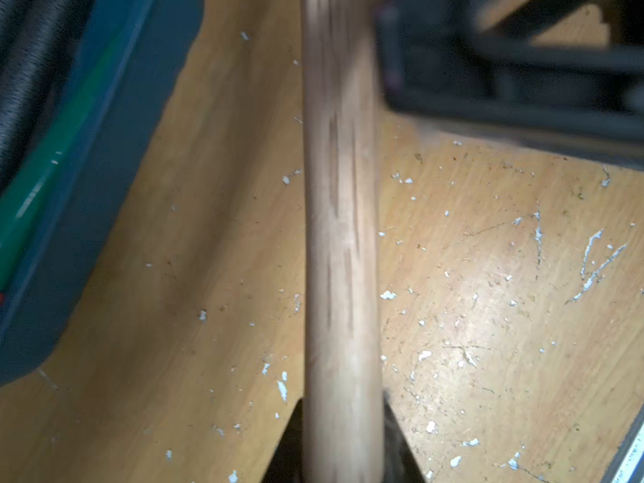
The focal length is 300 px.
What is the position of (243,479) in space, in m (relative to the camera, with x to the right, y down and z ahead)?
(-0.060, 0.171, 0.236)

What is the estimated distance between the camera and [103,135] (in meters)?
0.177

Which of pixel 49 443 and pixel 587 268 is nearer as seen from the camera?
pixel 587 268

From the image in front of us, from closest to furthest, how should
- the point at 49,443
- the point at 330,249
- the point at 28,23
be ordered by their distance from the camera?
the point at 330,249, the point at 28,23, the point at 49,443

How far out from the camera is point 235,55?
0.780 feet

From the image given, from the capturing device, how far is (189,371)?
0.785 feet

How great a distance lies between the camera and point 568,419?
219mm

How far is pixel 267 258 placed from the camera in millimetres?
235

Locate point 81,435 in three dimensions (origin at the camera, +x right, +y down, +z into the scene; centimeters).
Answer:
(-18.9, 14.2, 24.6)

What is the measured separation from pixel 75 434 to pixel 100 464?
2.9cm

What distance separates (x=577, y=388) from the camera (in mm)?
219

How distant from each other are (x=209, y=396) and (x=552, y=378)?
0.259 m

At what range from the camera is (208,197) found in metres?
0.239

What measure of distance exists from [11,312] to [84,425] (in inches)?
4.93

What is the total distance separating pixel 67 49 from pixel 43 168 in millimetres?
97

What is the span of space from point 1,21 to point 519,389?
426 millimetres

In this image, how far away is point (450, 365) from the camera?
22.6cm

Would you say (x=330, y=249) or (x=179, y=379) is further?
(x=179, y=379)

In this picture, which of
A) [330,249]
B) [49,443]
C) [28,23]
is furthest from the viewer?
[49,443]

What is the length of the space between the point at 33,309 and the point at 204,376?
11.4 cm

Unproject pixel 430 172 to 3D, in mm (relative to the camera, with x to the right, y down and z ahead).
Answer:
(83, -49, 227)

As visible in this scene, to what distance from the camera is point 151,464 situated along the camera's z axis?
0.241m

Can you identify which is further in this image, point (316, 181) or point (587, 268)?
point (587, 268)
